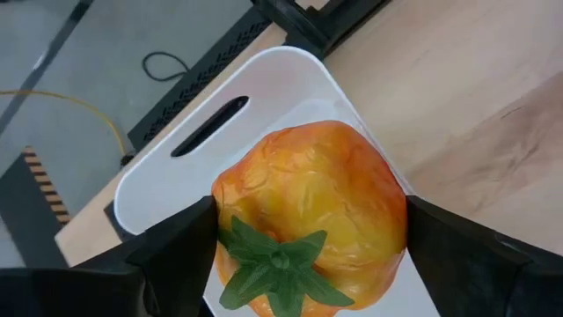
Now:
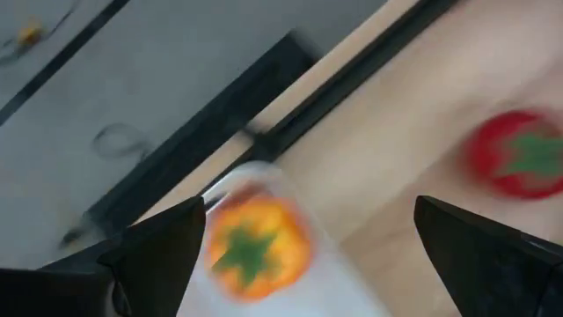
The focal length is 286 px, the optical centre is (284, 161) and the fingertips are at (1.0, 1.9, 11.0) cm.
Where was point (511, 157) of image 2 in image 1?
out of view
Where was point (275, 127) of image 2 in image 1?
[328, 5]
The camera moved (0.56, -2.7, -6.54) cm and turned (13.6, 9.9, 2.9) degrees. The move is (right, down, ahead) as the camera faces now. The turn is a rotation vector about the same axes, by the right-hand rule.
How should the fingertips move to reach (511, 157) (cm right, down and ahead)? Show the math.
In image 1: out of view, so can't triangulate
Depth by eye ≈ 18.7 cm
Right of the camera ≈ 15.1 cm
Down from the camera ≈ -0.3 cm
Offset = (right, down, depth) - fingertips = (15.1, -0.3, 18.7) - (1.0, 1.9, 11.0) = (14.1, -2.2, 7.7) cm
If I closed now, would that point be between the fingertips? no
